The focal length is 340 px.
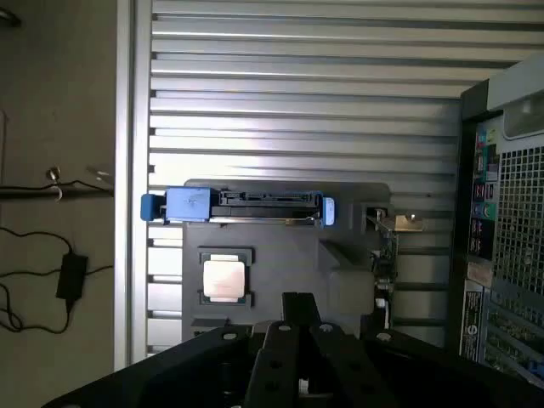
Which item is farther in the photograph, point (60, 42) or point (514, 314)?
point (60, 42)

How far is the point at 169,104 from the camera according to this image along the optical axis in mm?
359

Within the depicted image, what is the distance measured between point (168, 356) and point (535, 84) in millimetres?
294

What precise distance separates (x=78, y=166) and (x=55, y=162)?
9.1cm

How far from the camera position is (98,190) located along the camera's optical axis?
1223 millimetres

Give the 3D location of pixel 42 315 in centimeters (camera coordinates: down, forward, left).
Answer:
(40.9, 125.4, 86.6)

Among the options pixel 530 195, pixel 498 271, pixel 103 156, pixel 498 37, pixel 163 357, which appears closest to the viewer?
pixel 163 357

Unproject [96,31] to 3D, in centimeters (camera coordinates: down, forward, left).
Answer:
(-65.0, 121.4, 64.2)

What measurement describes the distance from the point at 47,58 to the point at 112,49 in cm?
25.4

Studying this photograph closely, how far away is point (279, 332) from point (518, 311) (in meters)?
0.284

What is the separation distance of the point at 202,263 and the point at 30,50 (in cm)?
137.3

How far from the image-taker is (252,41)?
1.159 ft

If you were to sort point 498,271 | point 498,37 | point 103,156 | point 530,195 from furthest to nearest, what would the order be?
point 103,156
point 498,37
point 498,271
point 530,195

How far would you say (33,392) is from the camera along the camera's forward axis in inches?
50.38

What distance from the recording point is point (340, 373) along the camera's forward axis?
8.0 centimetres

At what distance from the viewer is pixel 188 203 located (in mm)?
198

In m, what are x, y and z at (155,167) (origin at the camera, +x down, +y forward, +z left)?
(-0.044, 0.363, 0.125)

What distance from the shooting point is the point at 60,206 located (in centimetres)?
123.2

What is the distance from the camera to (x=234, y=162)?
1.176 ft

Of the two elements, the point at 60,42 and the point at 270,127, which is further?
the point at 60,42

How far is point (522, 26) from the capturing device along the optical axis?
0.344m

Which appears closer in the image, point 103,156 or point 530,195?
point 530,195

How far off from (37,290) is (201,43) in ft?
4.260
